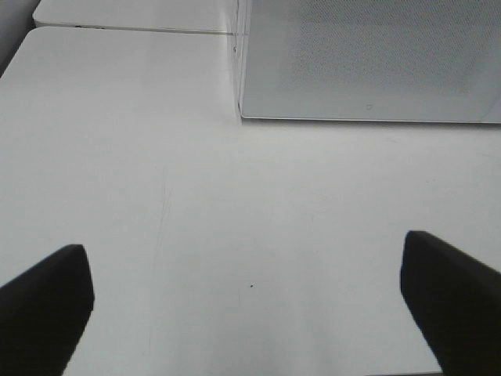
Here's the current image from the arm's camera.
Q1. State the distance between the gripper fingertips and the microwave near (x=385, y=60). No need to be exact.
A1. Approx. 14 inches.

